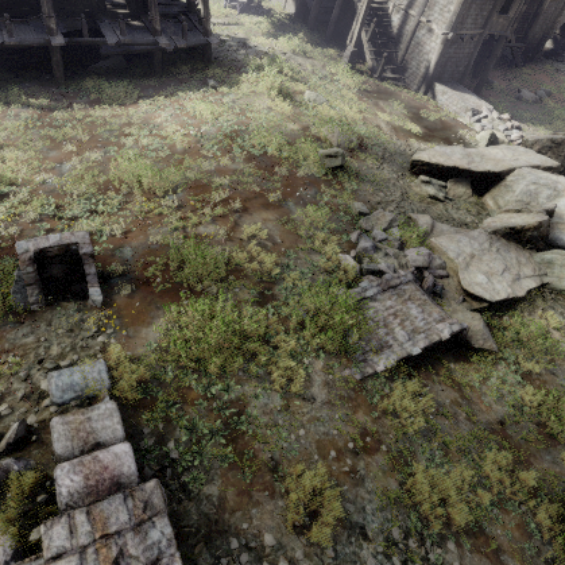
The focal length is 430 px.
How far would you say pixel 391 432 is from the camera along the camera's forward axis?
8.25 metres

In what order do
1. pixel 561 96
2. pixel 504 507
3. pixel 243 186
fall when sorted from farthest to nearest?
pixel 561 96 > pixel 243 186 > pixel 504 507

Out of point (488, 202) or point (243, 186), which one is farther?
point (488, 202)

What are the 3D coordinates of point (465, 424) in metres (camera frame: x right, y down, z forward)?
(3.74, 2.86, 9.01)

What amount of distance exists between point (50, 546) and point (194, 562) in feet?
6.18

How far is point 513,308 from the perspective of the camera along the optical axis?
12.2 meters

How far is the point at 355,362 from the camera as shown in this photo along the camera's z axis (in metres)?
9.12

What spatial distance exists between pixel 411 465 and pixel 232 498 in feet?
10.9

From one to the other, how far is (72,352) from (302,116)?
44.9 ft

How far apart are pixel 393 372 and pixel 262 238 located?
458cm

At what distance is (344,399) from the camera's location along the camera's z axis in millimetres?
8344

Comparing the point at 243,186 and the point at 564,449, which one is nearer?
the point at 564,449

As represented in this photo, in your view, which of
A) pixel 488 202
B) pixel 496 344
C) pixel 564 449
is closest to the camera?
pixel 564 449

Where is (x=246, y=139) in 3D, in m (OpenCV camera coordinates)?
(-1.25, -4.94, 14.56)

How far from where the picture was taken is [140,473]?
6.45 meters

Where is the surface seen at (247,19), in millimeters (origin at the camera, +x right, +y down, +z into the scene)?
(-2358, -17752, 28047)

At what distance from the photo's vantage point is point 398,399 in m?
8.72

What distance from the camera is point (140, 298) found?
896cm

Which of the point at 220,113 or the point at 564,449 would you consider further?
the point at 220,113

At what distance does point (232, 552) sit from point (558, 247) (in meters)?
13.7

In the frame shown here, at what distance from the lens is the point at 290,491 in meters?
6.53

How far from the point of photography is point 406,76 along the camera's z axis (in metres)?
26.0

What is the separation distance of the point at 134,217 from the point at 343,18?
86.6ft
